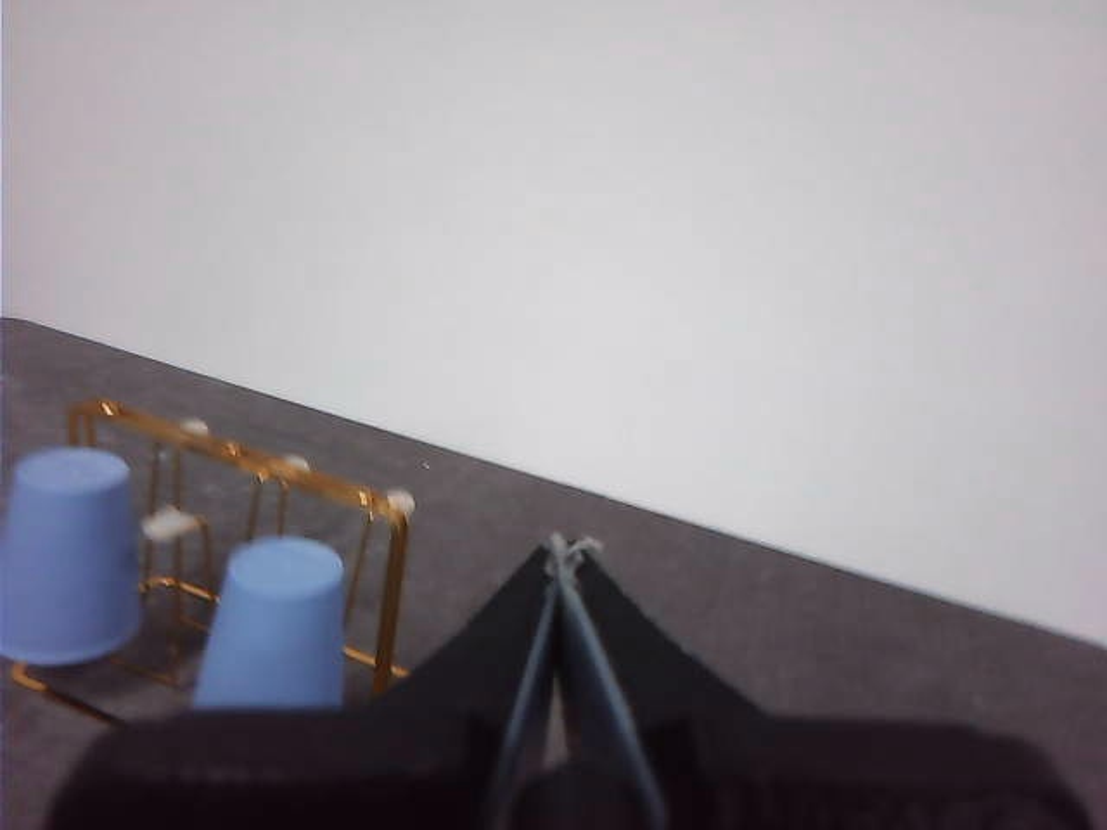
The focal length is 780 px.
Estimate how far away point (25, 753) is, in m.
0.44
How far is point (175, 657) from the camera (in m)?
0.53
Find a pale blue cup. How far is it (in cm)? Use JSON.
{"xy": [274, 644], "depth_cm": 39.1}
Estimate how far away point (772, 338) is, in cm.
77.7
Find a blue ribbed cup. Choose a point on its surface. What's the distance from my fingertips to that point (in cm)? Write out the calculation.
Where the fingertips would meet: at (573, 599), depth ≈ 12.3 cm
Blue ribbed cup: at (71, 606), depth ≈ 44.6 cm
Forward = object depth - fingertip depth = 44.6 - 12.3 = 32.3 cm
Right of the fingertips ≈ -28.3 cm
Down from the fingertips ≈ 8.1 cm
Straight-line distance = √(forward² + right² + down²) = √(32.3² + (-28.3)² + 8.1²) = 43.7 cm
